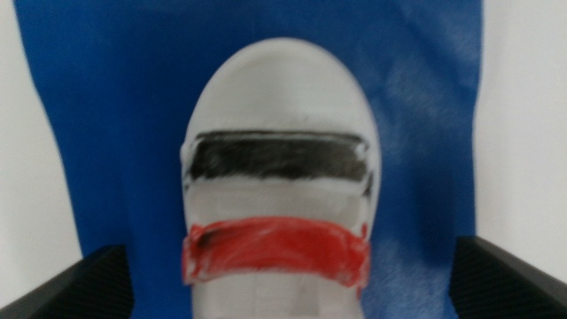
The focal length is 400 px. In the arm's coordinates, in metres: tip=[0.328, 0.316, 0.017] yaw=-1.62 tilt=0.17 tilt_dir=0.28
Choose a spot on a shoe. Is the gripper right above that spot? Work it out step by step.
Shoe: pixel (279, 204)
Going straight down, the gripper lands at: (306, 265)
Offset right in the picture ≈ -0.008 m
Offset up in the picture ≈ 0.022 m
Picture right, in the arm's axes = (cos(yaw), sin(yaw)) = (cos(-1.62), sin(-1.62)) = (-0.049, -0.999)
Picture up, in the arm's axes = (-sin(yaw), cos(yaw)) = (0.999, -0.049)
Move = offset right · picture right + offset up · picture up = -0.008 · (-0.049, -0.999) + 0.022 · (0.999, -0.049) = (0.022, 0.007) m
Target = tip + move = (0.328, 0.316) + (0.022, 0.007) = (0.350, 0.323) m
Length of the move = √(0.022² + 0.007²) = 0.023 m
Lined up (within 0.02 m)? 0.023 ≥ 0.02, so no
